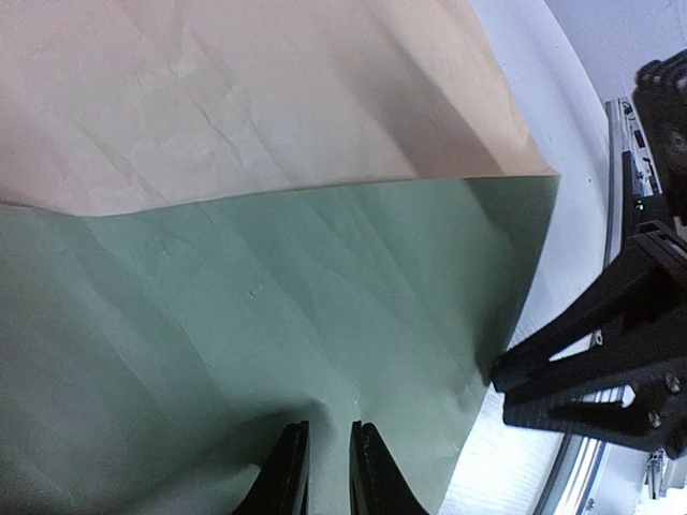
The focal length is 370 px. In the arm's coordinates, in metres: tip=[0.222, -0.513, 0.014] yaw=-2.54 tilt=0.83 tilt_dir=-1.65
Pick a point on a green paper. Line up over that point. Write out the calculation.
Green paper: pixel (173, 333)
Spot straight below the gripper: (335, 435)
Offset right in the image ≈ -0.042 m
Offset up in the image ≈ 0.030 m
Image right, in the arm's axes = (cos(yaw), sin(yaw)) = (cos(-2.54), sin(-2.54)) = (-0.824, -0.566)
Image up, in the arm's axes = (-sin(yaw), cos(yaw)) = (0.566, -0.824)
Move = offset right × image right + offset up × image up = -0.042 × (-0.824, -0.566) + 0.030 × (0.566, -0.824) = (0.052, -0.001) m
New position = tip + move = (0.222, -0.513) + (0.052, -0.001) = (0.274, -0.514) m
Distance to move = √(0.052² + (-0.001)²) = 0.052 m
Already lined up (within 0.02 m)? 0.052 ≥ 0.02, so no
